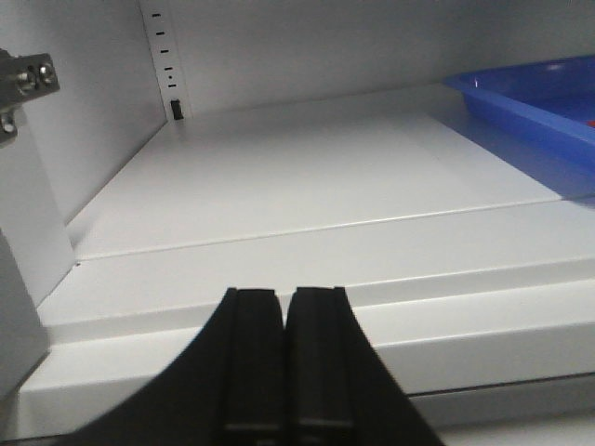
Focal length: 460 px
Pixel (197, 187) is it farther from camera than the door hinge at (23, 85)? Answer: yes
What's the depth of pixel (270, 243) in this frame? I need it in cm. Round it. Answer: 23
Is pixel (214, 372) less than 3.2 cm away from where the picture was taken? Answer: no
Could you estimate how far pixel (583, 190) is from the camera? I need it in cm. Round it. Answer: 24
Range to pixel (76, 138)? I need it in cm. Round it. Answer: 31
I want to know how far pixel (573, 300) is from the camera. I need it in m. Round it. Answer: 0.17
